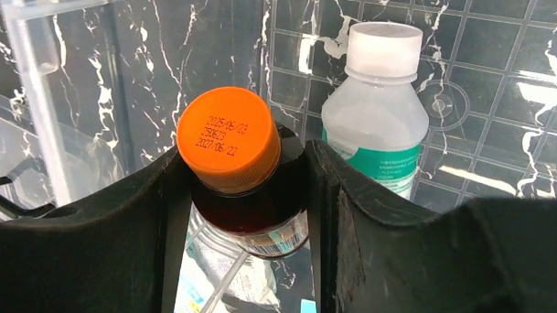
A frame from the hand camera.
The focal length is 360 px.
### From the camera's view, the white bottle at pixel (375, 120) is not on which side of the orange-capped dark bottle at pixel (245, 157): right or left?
left

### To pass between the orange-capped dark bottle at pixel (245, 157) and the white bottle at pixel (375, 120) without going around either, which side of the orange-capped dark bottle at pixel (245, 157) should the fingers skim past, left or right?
right

